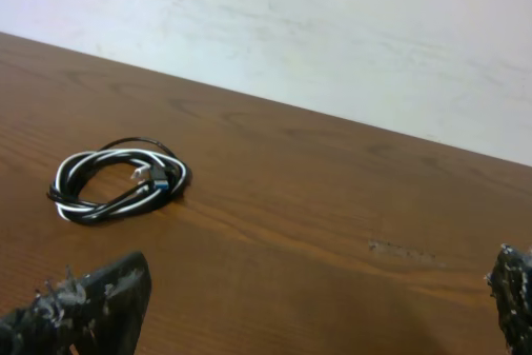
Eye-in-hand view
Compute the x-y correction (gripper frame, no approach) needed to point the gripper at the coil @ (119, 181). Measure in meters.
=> Left: 0.214m and down: 0.100m
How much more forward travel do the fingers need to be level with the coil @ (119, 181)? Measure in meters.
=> 0.255m
